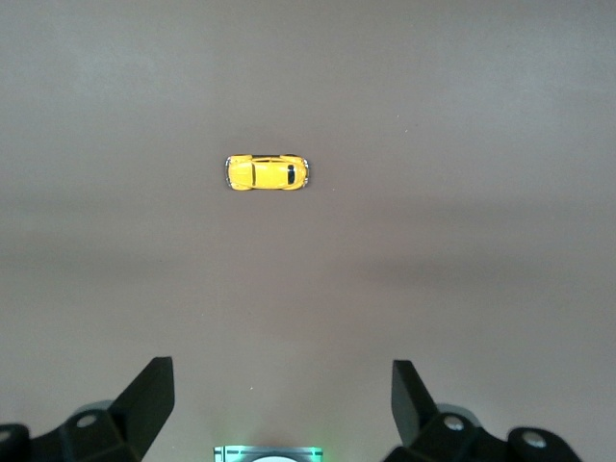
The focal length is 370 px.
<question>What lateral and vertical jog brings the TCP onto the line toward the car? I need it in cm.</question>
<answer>1.9 cm left, 9.9 cm up</answer>
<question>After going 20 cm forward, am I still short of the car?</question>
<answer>Yes</answer>
